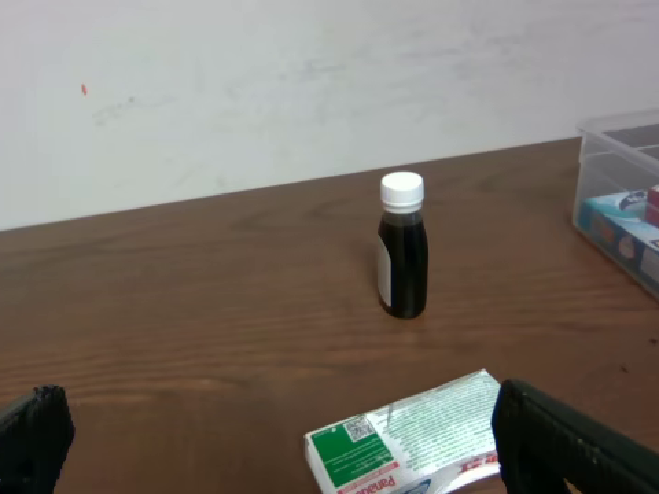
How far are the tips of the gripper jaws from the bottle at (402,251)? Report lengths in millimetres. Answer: 256
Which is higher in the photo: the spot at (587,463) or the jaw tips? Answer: The jaw tips.
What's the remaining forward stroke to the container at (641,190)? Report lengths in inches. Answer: 9.8
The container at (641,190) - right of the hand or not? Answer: Yep.
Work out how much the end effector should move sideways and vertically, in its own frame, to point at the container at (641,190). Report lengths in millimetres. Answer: 281 to the right, 35 down
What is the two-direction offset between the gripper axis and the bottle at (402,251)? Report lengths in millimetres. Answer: 98 to the right, 75 down
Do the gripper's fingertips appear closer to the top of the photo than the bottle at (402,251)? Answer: Nope.
